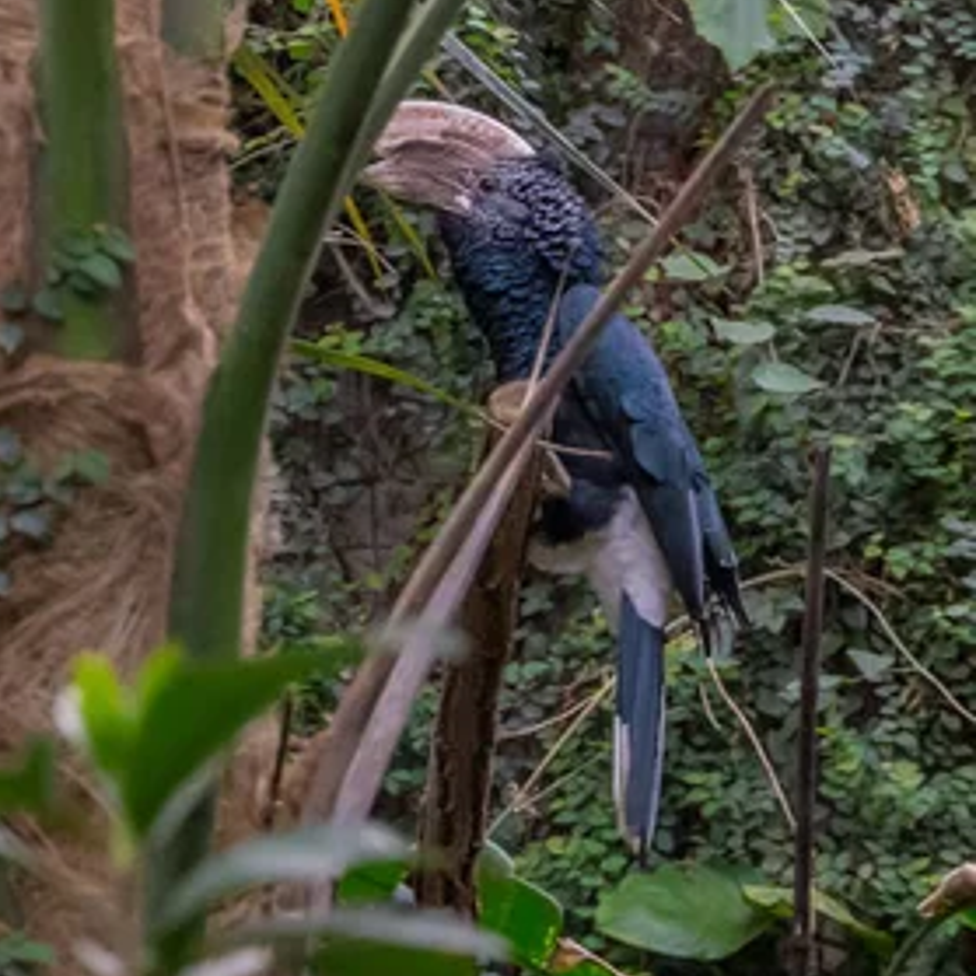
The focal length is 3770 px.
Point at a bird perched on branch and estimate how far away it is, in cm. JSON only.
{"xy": [592, 425], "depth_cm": 340.3}
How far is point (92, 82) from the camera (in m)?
1.86
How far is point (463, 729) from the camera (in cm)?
235.2
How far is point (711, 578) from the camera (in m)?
3.45
